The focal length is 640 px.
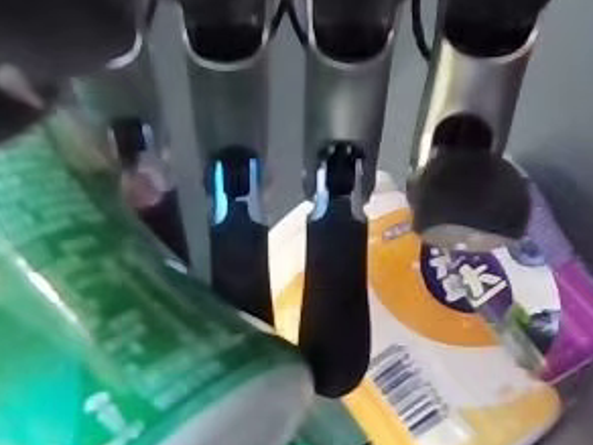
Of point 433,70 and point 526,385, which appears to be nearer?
point 433,70

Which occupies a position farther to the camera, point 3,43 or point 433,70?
point 433,70

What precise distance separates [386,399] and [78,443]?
97mm

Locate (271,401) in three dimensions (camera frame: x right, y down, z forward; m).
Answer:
(-0.003, 0.024, 0.082)

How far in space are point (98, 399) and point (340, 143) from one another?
0.221 feet

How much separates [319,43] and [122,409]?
0.07 m

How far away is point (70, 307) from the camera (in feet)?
0.26

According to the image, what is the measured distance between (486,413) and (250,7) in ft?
0.33

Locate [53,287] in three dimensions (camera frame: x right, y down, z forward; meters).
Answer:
(-0.030, 0.008, 0.079)

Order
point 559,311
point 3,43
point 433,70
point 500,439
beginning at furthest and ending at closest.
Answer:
1. point 559,311
2. point 500,439
3. point 433,70
4. point 3,43

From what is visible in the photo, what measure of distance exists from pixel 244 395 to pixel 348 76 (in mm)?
60

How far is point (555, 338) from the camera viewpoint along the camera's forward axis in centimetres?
19.6

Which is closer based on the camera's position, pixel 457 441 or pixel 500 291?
pixel 457 441

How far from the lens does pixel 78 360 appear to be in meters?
0.07

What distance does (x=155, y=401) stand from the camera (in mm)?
72

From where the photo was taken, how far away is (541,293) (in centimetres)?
20.4

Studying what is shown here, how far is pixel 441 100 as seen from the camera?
0.10 m

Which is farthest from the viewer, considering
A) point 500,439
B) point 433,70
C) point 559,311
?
point 559,311

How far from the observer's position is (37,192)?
87mm

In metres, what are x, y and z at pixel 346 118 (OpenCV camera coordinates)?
(0.009, -0.018, 0.118)

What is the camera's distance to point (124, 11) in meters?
0.06

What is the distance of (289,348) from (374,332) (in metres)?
0.07

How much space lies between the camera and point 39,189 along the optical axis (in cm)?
8.7
